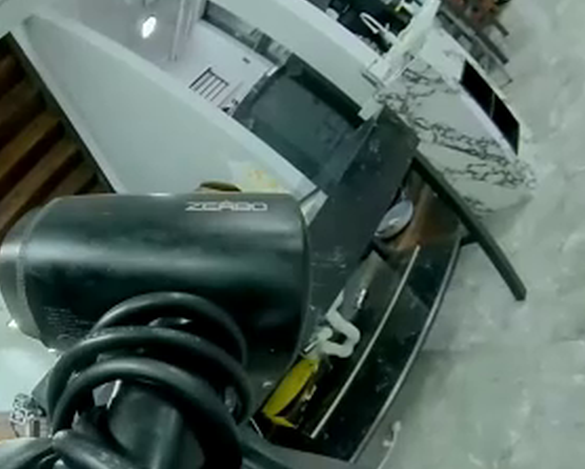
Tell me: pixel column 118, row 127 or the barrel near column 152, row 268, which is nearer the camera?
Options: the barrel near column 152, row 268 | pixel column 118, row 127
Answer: the barrel near column 152, row 268
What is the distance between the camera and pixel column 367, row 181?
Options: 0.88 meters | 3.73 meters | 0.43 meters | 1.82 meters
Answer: 0.88 meters
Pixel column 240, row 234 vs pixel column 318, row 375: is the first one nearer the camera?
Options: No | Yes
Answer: Yes
